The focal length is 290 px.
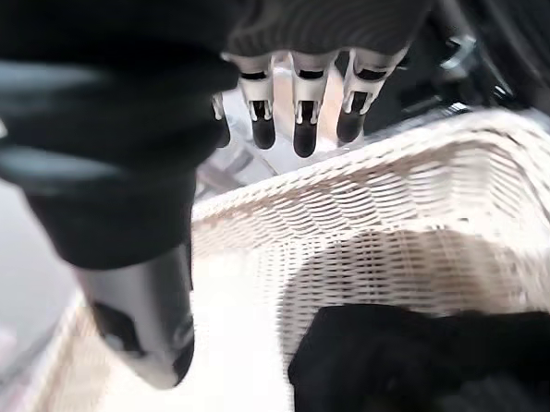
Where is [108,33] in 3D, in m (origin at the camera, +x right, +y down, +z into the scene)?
(-0.024, -0.025, 0.043)

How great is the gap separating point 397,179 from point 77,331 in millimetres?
371

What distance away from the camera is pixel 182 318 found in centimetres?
7.9

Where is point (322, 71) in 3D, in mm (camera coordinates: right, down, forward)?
(21, -61, 135)

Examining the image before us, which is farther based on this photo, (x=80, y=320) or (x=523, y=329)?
(x=80, y=320)

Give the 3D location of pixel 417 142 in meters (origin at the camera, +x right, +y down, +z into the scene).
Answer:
(0.105, -0.047, 0.221)

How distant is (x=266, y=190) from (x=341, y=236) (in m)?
0.085

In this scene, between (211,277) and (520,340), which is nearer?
(520,340)

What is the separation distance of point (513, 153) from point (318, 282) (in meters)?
0.172

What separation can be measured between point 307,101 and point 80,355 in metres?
0.360

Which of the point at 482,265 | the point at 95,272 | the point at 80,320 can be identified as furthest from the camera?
the point at 80,320

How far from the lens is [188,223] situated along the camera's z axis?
0.231 ft

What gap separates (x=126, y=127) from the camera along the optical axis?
0.050m

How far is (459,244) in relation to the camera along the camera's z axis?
0.775 feet

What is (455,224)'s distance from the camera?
9.73 inches

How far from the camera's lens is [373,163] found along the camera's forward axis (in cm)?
23.1

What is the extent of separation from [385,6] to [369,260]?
8.54 inches

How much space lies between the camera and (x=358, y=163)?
236 millimetres

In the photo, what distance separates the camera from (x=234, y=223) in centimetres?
30.4

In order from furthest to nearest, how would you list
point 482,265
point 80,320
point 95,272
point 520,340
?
point 80,320 → point 482,265 → point 520,340 → point 95,272

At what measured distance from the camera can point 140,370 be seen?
80 mm
